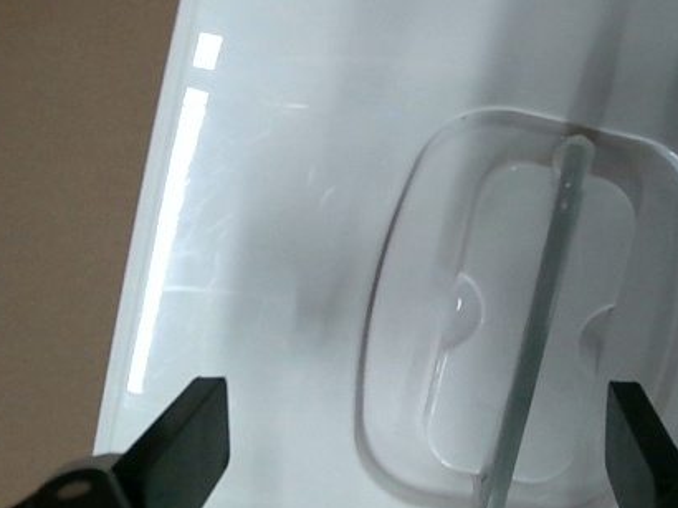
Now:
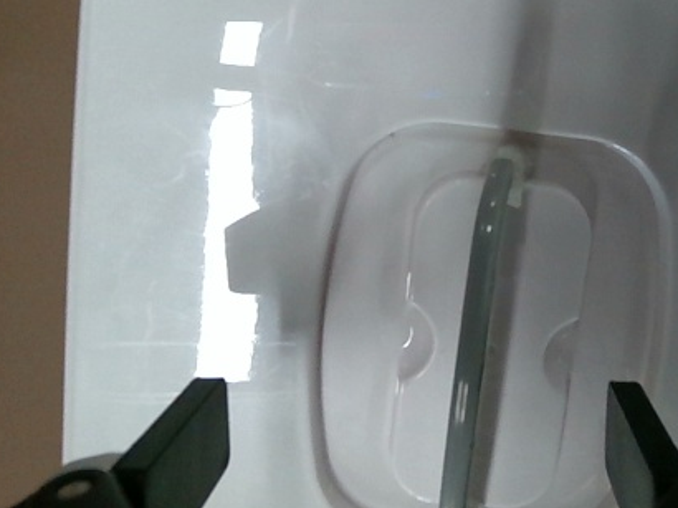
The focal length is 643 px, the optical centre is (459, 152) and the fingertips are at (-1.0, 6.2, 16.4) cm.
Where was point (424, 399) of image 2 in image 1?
[464, 369]
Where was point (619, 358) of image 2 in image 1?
[644, 347]
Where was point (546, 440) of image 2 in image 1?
[573, 420]
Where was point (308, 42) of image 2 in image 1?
[402, 25]
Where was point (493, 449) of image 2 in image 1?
[525, 425]
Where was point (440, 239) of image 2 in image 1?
[497, 218]
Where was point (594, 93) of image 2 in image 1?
[652, 100]
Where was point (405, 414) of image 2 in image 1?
[445, 383]
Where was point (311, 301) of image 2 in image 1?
[369, 267]
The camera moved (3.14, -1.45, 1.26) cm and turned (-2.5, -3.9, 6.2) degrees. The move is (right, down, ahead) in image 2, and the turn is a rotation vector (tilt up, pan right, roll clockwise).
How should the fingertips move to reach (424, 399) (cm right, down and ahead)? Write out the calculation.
Match in image 1: (464, 369)
Lens distortion: small
Without the rotation = (464, 369) rotated by (2.5, 3.9, -6.2) degrees = (529, 335)
Disparity in x = 529 - 424 = 105 px
Pixels from centre = 529 - 459 = 70 px
Depth = (focal length · move right - pixels from centre · move ahead) / disparity = (643 · 3.14 - 70 · 1.26) / 105 = (2019.02 - 88.2) / 105 = 1930.82 / 105 = 18.4 cm
Right of the camera = (x - centre x) · depth / focal length = (424 - 459) · 18.4 / 643 = -1.0 cm
Down from the camera = (y - centre y) · depth / focal length = (399 - 152) · 18.4 / 643 = 7.1 cm
From the fingertips = (right, down, depth) - fingertips = (-1.0, 7.1, 18.4) - (-1.0, 6.2, 16.4) = (0.0, 0.9, 2.0) cm
Is that point where the fingertips would close? no
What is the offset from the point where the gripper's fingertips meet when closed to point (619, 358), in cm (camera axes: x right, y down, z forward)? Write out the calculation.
Match in image 1: (644, 347)
Lens distortion: small
Without the rotation = (644, 347) rotated by (2.5, 3.9, -6.2) degrees = (709, 297)
Disparity in x = 709 - 619 = 90 px
Pixels from centre = 709 - 459 = 250 px
Depth = (focal length · move right - pixels from centre · move ahead) / disparity = (643 · 3.14 - 250 · 1.26) / 90 = (2019.02 - 315) / 90 = 1704.02 / 90 = 18.9 cm
Right of the camera = (x - centre x) · depth / focal length = (619 - 459) · 18.9 / 643 = 4.7 cm
Down from the camera = (y - centre y) · depth / focal length = (358 - 152) · 18.9 / 643 = 6.1 cm
From the fingertips = (right, down, depth) - fingertips = (4.7, 6.1, 18.9) - (-1.0, 6.2, 16.4) = (5.7, -0.1, 2.5) cm
Is that point where the fingertips would close? no
